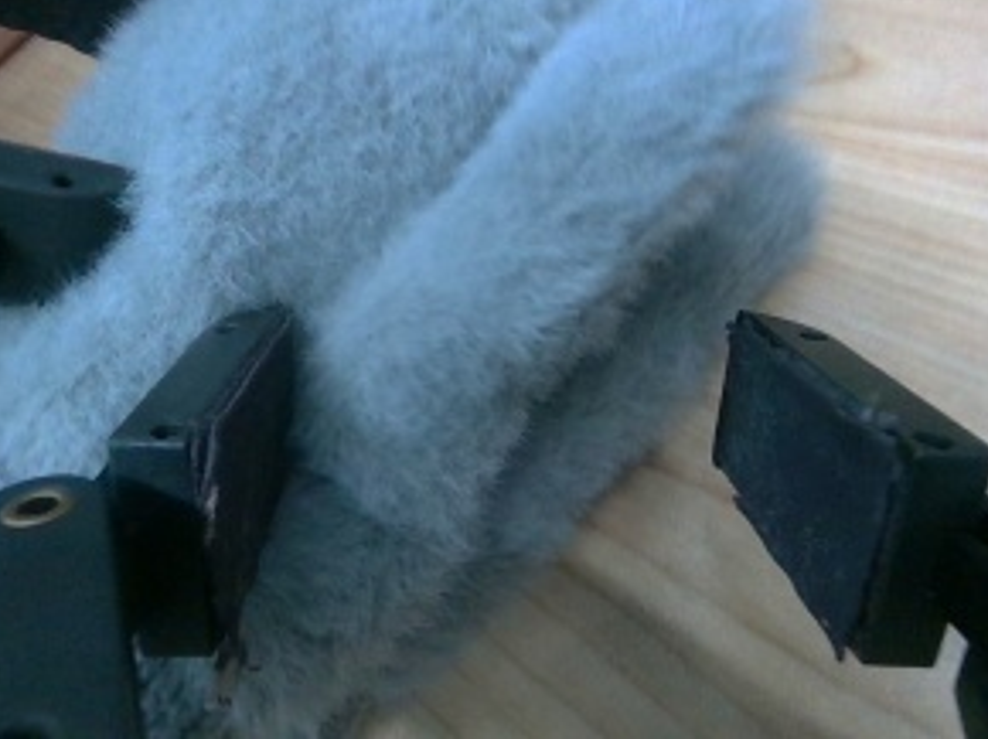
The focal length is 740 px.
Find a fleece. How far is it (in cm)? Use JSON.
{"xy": [437, 117], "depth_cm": 9.0}
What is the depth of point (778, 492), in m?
0.083
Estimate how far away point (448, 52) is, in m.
0.091
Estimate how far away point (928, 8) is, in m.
0.155
